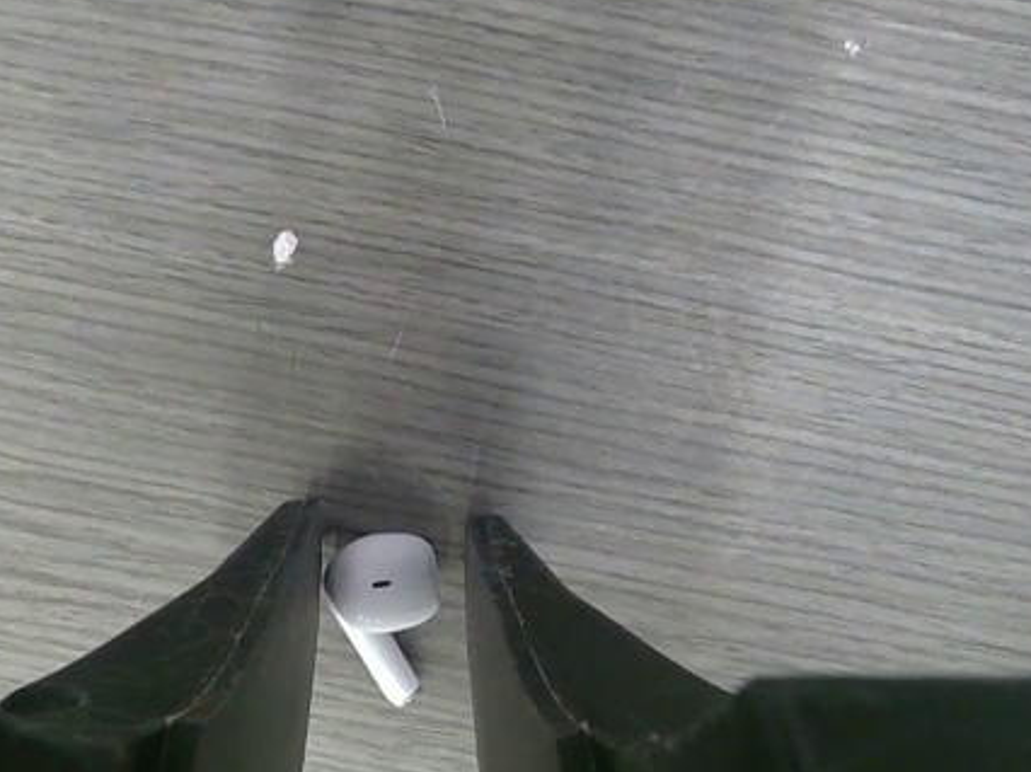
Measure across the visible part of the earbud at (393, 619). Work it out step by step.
Real size ≈ 1.4 cm
Edges: (337, 619), (429, 619)
Apparent size = 429 - 337 = 92 px
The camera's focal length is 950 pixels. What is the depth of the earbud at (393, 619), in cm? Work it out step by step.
Depth = focal length · real size / apparent size = 950 · 1.4 / 92 = 14.5 cm
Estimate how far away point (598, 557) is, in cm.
15.1
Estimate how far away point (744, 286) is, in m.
0.136
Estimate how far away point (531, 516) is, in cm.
15.0
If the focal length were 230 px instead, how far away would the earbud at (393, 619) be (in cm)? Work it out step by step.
Depth = focal length · real size / apparent size = 230 · 1.4 / 92 = 3.5 cm
